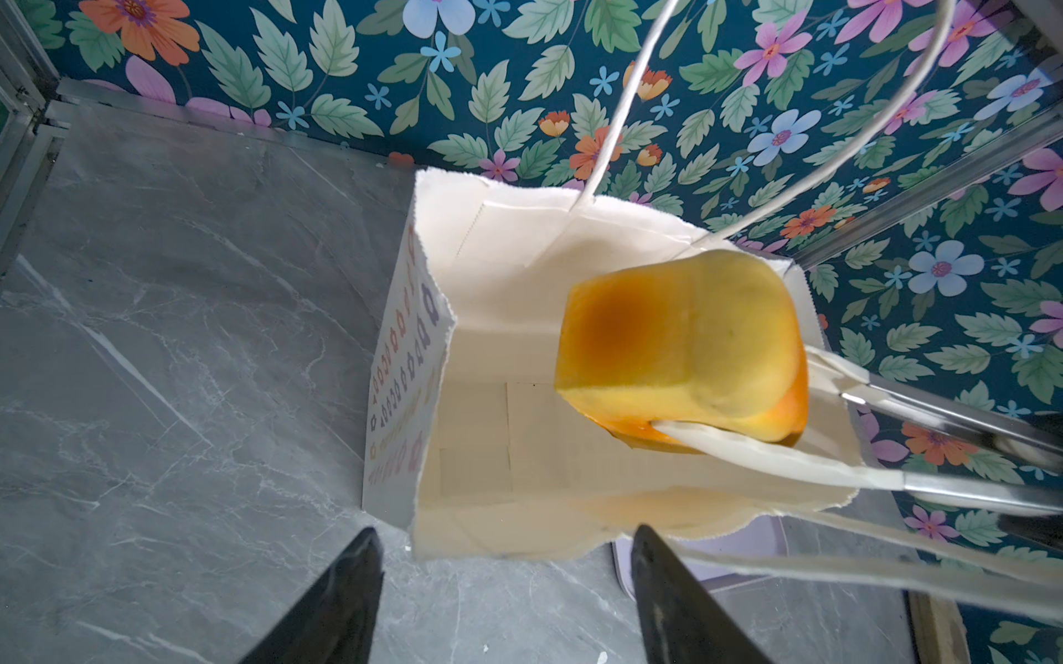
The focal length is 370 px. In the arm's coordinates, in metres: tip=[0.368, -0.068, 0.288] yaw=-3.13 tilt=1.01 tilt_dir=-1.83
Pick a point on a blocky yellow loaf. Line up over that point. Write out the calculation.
Blocky yellow loaf: at (684, 345)
Where the gripper would land: (382, 550)
Gap right in the picture ≈ 0.060 m
Gap up in the picture ≈ 0.056 m
Picture right, in the arm's axes = (cos(yaw), sin(yaw)) = (cos(-3.13), sin(-3.13)) = (-1.000, -0.012)
Picture up, in the arm's axes = (-sin(yaw), cos(yaw)) = (0.012, -1.000)
Move = gap right × picture right + gap up × picture up = 0.060 × (-1.000, -0.012) + 0.056 × (0.012, -1.000) = (-0.059, -0.057) m
New position = tip + move = (0.368, -0.068) + (-0.059, -0.057) = (0.309, -0.125) m
Distance to move = √((-0.059)² + (-0.057)²) = 0.082 m
Lined up before moving (within 0.02 m)? 0.082 ≥ 0.02, so no
